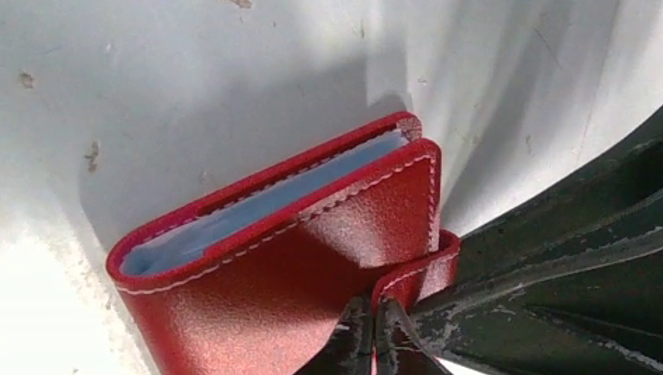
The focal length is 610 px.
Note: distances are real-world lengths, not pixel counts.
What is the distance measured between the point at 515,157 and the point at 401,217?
62 millimetres

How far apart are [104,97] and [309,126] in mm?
43

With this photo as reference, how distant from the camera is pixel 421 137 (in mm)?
154

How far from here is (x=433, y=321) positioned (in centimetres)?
15.4

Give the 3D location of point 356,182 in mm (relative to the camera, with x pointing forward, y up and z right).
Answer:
(131, 1, 6)

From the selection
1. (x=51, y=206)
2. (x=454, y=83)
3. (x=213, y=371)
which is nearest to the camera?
(x=51, y=206)

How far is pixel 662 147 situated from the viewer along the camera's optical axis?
14.9cm

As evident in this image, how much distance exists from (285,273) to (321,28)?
0.052 m

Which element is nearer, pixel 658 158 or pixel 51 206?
pixel 51 206

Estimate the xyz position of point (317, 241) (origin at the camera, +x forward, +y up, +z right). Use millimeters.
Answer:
(132, -12, -3)

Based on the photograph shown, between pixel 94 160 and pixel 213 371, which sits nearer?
pixel 94 160

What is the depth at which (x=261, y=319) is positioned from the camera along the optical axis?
13.3cm

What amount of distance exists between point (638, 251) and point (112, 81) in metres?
0.106

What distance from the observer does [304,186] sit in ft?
0.432

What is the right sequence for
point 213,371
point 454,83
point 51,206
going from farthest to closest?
point 454,83 → point 213,371 → point 51,206

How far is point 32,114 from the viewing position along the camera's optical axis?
10.2cm

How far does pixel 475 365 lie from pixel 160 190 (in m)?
0.092

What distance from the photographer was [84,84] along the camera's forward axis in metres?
0.105

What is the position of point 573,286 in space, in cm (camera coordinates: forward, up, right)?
(13.7, -2.3, 5.8)

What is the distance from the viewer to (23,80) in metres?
0.099

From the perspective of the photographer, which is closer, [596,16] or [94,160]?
[94,160]

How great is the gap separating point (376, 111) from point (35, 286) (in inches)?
3.16

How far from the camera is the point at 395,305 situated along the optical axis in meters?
0.133
